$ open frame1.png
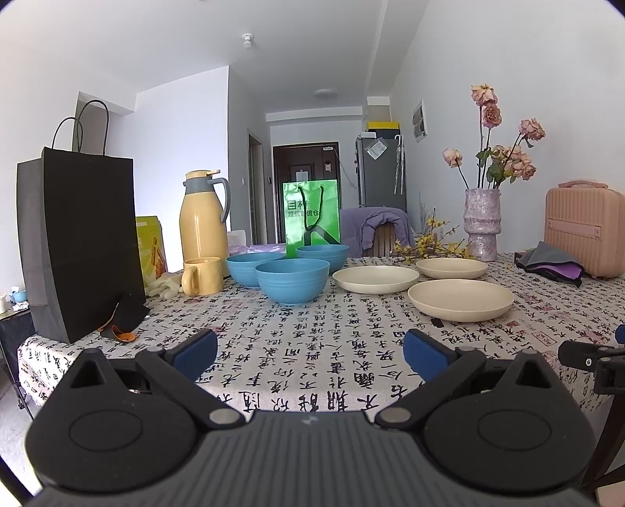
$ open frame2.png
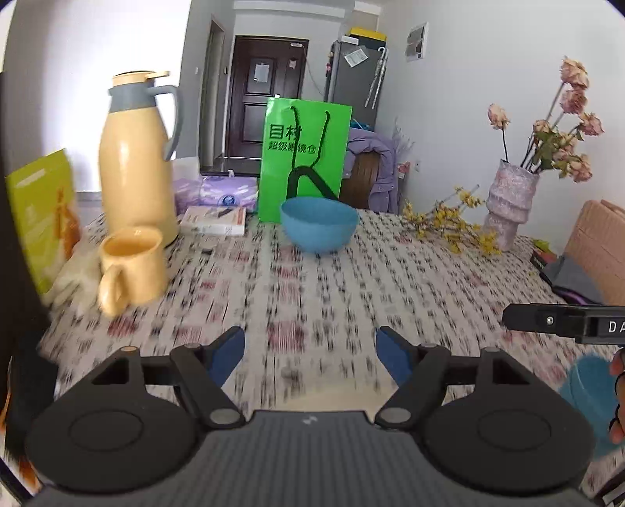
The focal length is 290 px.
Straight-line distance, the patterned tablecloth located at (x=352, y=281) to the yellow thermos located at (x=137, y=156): 40.9 cm.
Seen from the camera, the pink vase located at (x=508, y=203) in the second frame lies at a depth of 63.9 cm.
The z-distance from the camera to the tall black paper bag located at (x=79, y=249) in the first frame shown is 38.9 cm.
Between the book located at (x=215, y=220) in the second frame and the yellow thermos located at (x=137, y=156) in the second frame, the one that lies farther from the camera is the book.
